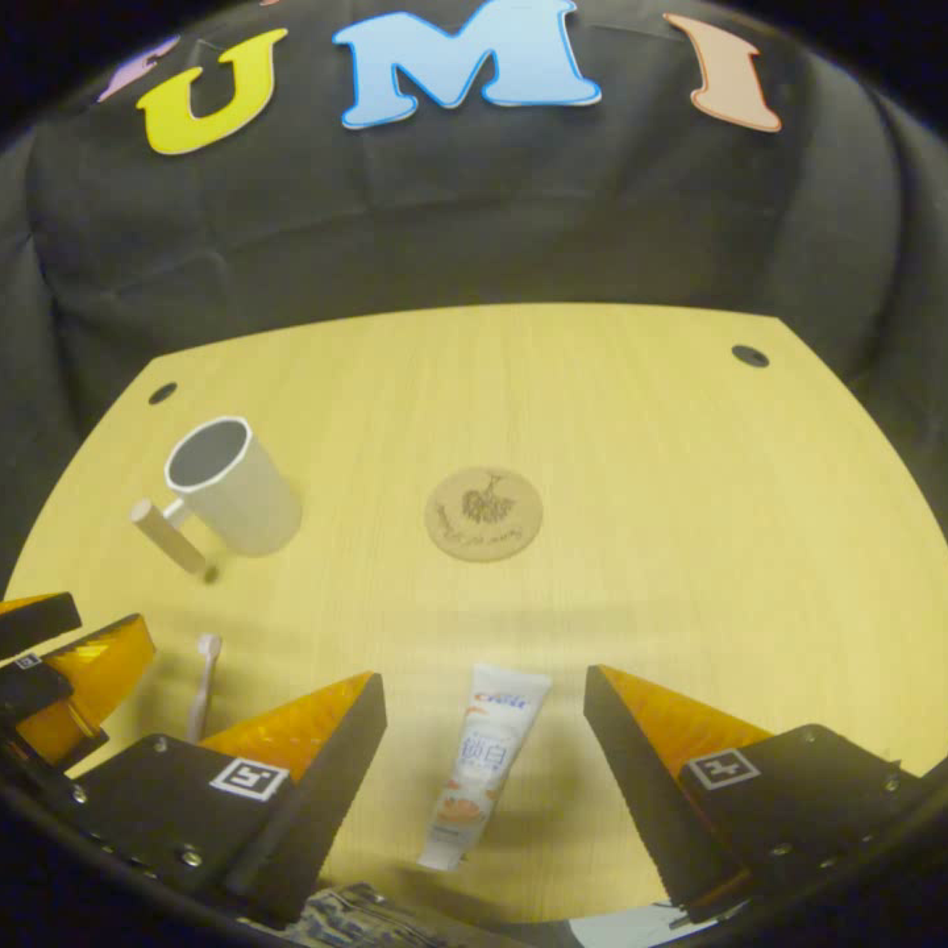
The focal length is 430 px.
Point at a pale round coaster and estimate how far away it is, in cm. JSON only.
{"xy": [482, 504], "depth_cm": 34.4}
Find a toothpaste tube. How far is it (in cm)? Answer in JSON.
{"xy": [482, 774], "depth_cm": 19.7}
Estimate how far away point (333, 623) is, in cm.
28.9
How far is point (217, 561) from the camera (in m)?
0.332
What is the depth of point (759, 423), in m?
0.351
